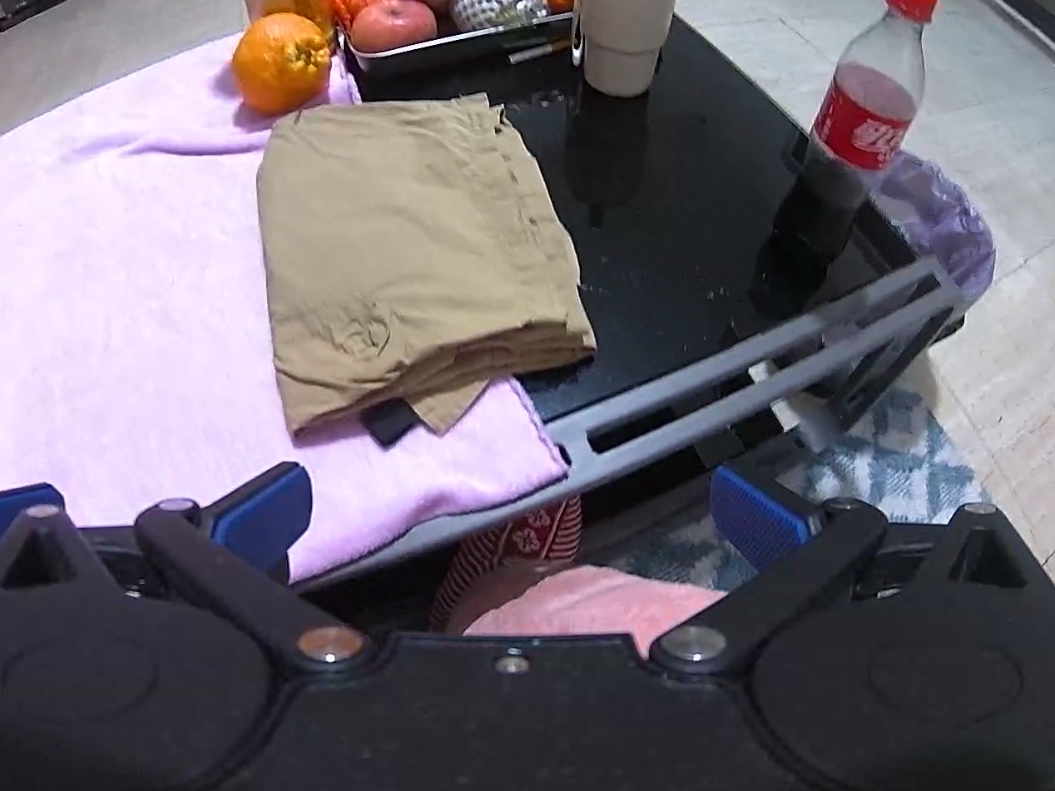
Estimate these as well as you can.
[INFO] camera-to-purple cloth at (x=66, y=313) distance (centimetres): 41.2
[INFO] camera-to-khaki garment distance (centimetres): 39.4
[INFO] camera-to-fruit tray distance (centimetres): 57.3
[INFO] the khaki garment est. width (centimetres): 20.6
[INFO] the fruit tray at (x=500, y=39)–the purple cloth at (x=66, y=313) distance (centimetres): 48.0
